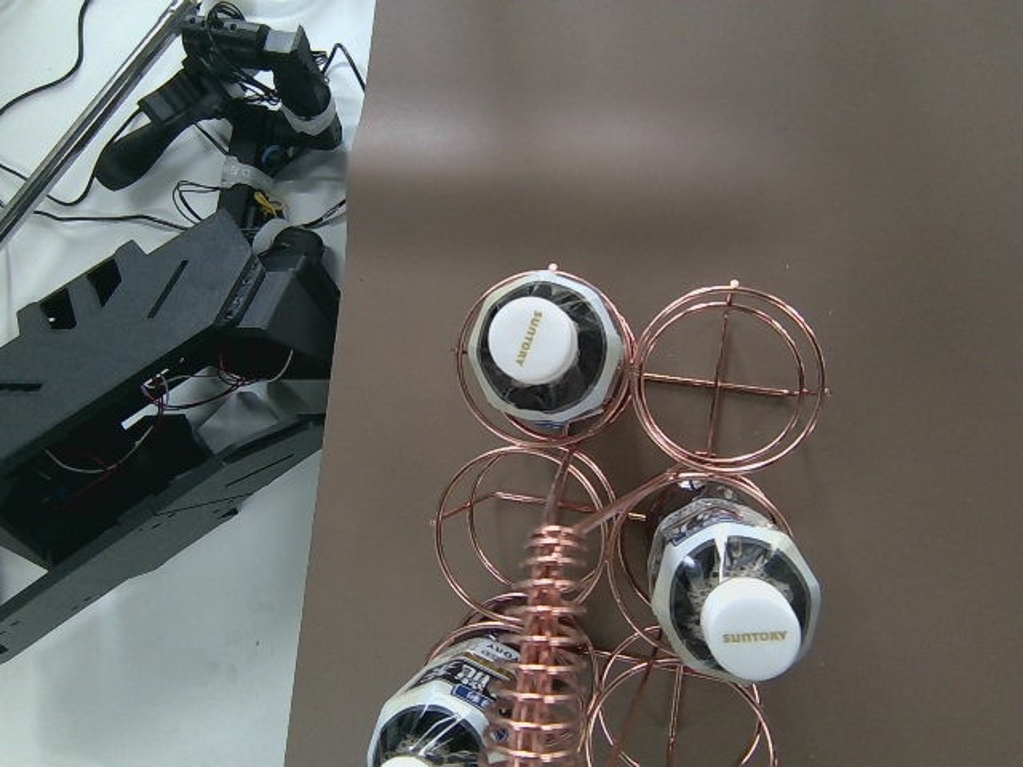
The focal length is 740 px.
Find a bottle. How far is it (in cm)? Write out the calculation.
Pixel: (732, 587)
Edge pixels: (669, 638), (792, 541)
Size in pixels = √((792 - 669)² + (638 - 541)²) = 157 px
Actual size ≈ 5.9 cm
Distance = focal length · actual size / size in pixels = 740 · 5.9 / 157 = 27.8 cm
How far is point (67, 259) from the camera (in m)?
0.671
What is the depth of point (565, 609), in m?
0.320
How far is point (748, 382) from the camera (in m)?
0.450
